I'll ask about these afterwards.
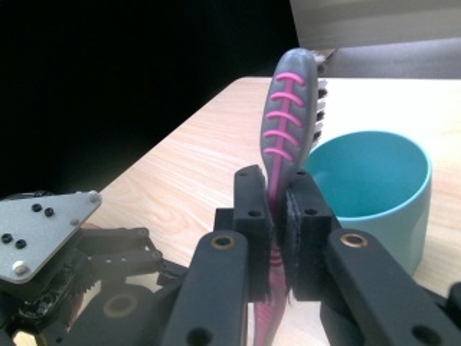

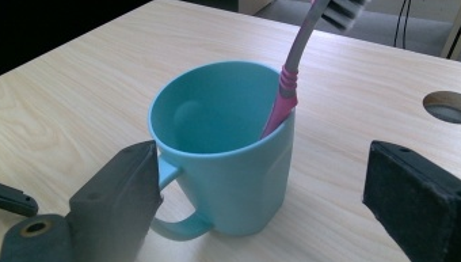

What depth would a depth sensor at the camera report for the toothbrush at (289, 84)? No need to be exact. 0.14 m
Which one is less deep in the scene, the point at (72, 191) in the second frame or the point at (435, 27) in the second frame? The point at (72, 191) in the second frame
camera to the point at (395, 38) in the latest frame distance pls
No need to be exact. 1.41 m
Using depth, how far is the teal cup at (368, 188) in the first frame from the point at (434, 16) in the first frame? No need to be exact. 1.39 m
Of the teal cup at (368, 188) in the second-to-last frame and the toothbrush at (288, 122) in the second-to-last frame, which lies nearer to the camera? The toothbrush
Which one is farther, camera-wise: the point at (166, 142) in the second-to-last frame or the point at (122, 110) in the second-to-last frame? The point at (122, 110) in the second-to-last frame
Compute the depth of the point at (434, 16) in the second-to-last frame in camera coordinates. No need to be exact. 1.25 m
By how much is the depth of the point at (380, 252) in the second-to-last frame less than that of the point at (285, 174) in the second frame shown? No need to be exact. 0.13 m
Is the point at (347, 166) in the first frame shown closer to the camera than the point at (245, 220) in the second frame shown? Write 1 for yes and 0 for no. 0
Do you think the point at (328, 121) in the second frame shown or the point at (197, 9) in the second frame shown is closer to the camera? The point at (328, 121) in the second frame shown
